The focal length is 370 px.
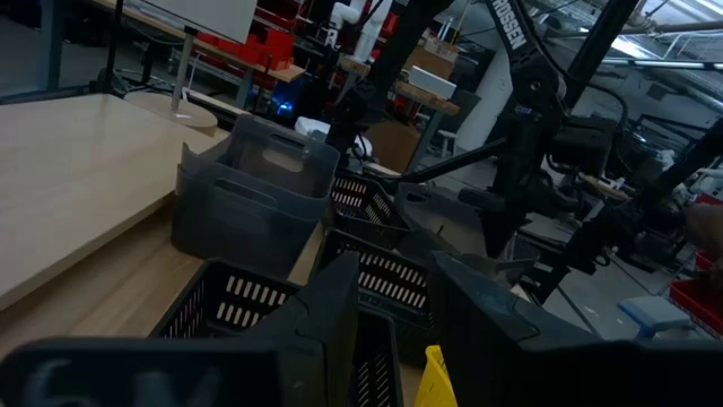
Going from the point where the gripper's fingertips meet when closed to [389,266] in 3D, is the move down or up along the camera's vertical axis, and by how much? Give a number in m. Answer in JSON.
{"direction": "down", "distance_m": 0.043}

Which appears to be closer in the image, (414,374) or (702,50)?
(414,374)

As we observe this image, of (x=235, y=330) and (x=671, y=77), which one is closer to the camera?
(x=235, y=330)

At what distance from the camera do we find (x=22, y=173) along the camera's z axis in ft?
1.000

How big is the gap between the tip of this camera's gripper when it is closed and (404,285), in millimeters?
287

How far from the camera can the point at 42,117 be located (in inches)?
15.64

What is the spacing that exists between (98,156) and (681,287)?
12.005 ft

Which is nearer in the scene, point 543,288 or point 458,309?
point 458,309

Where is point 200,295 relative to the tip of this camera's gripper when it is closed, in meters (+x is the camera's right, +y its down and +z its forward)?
(-0.131, 0.046, 0.158)

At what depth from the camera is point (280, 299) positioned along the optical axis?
30.0cm

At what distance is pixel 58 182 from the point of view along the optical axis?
0.312m

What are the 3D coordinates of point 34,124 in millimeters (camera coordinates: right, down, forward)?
(-343, -85, 376)

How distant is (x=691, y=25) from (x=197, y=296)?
199.85 inches

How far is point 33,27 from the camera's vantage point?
2.914 metres

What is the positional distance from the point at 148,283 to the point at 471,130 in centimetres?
418.9

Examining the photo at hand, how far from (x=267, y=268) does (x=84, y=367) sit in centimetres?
33.3

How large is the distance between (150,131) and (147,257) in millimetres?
223

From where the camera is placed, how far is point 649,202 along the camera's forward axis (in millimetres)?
664

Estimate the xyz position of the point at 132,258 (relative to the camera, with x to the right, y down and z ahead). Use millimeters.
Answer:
(-200, 44, 313)

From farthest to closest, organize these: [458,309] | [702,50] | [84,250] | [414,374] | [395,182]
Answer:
[702,50]
[395,182]
[414,374]
[84,250]
[458,309]

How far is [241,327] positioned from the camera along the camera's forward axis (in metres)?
0.296

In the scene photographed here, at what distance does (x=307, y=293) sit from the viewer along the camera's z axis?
7.6cm

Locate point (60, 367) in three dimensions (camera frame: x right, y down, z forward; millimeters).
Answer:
(-28, 15, 33)

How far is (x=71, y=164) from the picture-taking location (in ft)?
1.124

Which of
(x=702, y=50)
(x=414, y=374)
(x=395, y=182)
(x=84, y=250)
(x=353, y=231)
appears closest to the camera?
(x=84, y=250)

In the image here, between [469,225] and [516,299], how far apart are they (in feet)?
1.576

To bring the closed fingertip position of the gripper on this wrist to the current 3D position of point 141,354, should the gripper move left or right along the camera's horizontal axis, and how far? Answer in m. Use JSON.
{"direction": "left", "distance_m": 0.031}
